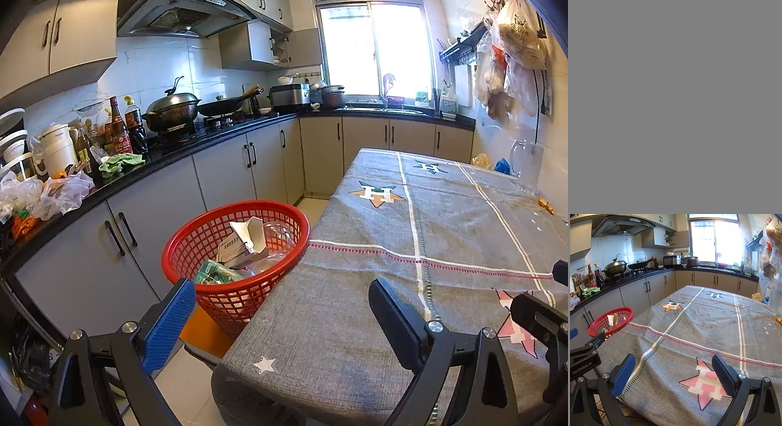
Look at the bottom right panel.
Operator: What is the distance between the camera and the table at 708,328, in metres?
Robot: Roughly 0.281 metres.
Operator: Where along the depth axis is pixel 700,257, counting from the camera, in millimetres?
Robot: Around 1855 millimetres.
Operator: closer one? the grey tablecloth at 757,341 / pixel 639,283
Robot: Should be the grey tablecloth at 757,341.
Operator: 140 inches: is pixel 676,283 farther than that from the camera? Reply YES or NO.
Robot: NO
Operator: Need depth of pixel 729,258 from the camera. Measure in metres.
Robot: Depth: 1.558 metres.
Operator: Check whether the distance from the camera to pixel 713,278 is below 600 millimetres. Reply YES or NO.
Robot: NO
